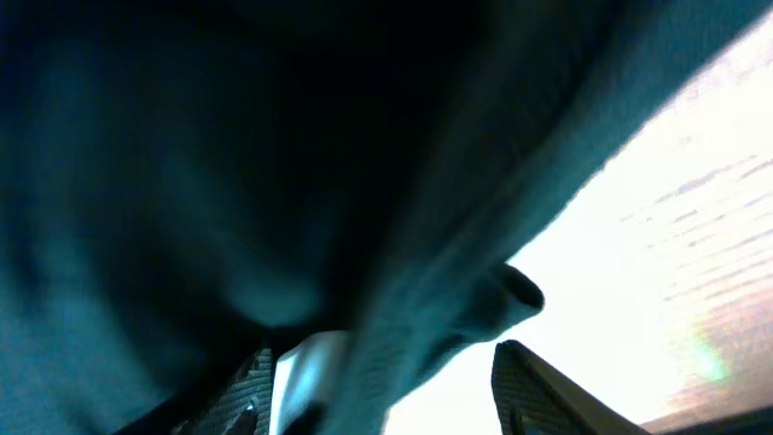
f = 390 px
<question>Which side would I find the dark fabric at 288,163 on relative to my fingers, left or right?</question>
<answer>Going by the photo, left.</answer>
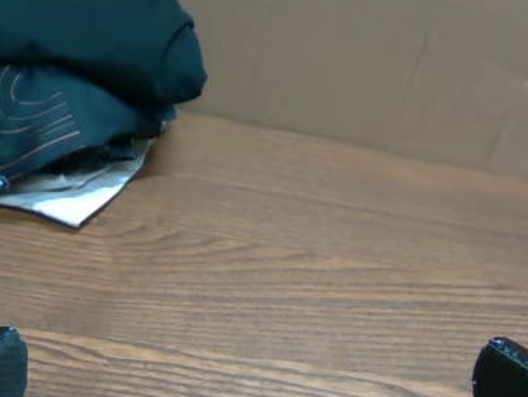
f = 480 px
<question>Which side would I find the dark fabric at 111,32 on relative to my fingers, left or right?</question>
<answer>Going by the photo, left.</answer>
